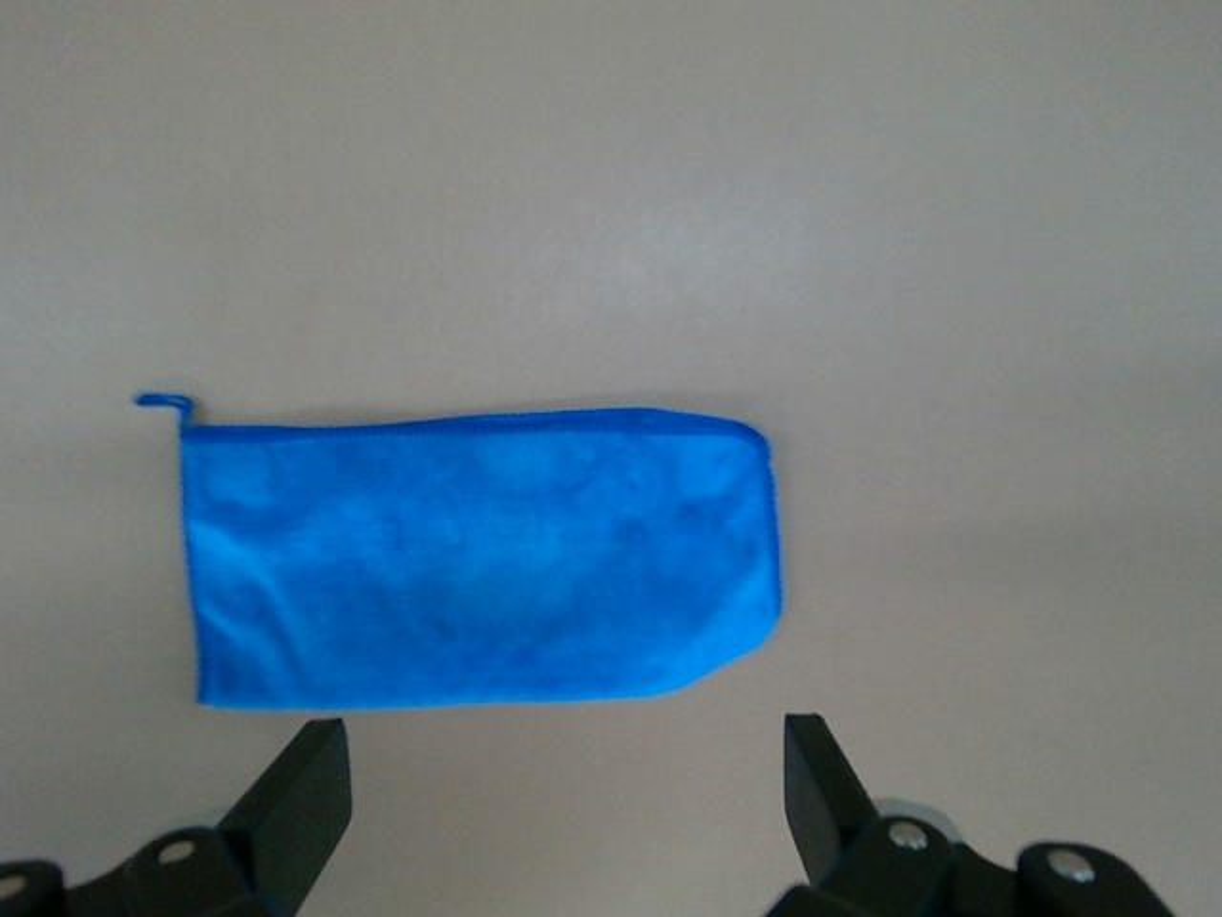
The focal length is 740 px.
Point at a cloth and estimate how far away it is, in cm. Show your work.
Pixel: (562, 554)
Edges: (186, 551), (778, 551)
Size in the image = 778 - 186 = 592 px
True size ~ 29.6 cm
Depth = focal length * true size / size in the image = 740 * 29.6 / 592 = 37.0 cm
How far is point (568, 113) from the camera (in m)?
0.343
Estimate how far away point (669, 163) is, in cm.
34.8
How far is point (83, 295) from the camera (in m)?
0.344
